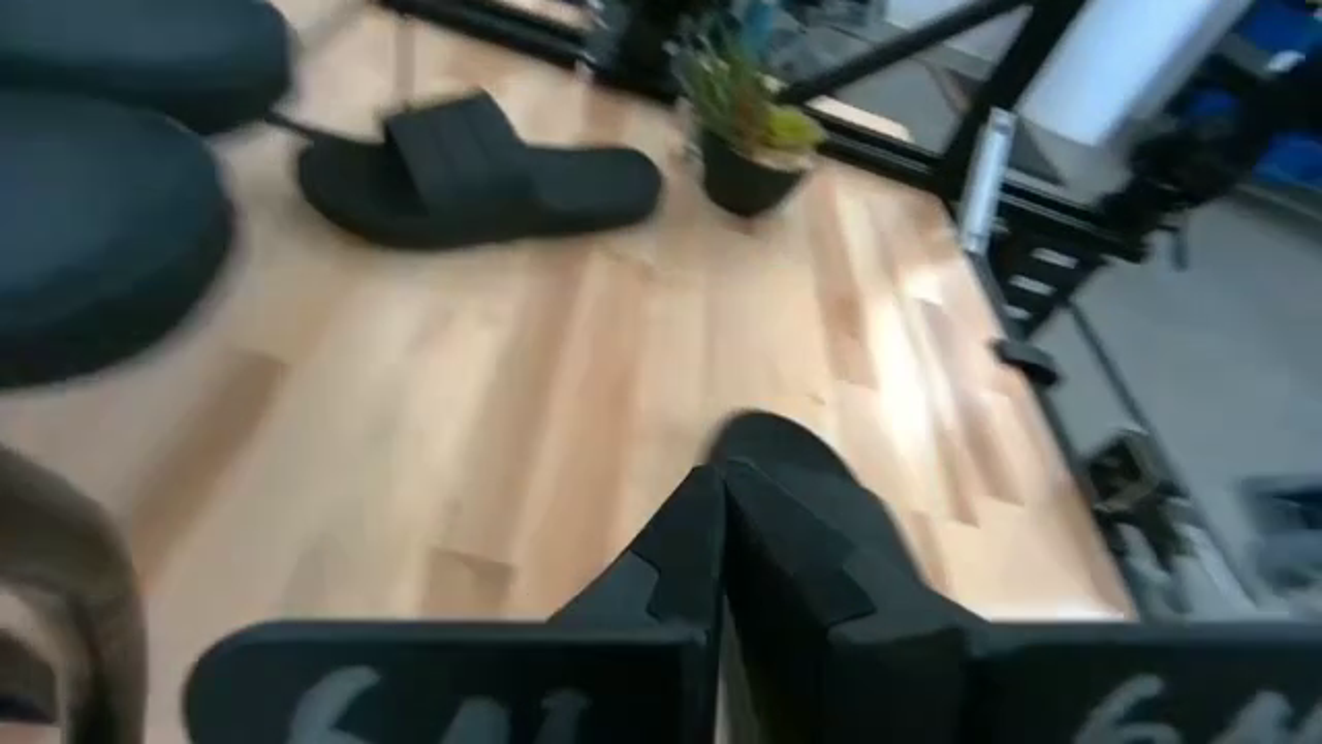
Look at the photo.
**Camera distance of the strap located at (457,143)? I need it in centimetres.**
roughly 42.6 centimetres

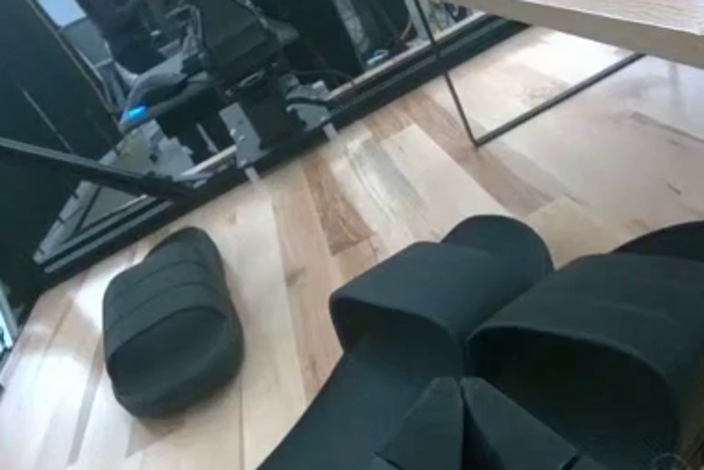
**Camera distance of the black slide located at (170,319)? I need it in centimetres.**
roughly 42.3 centimetres

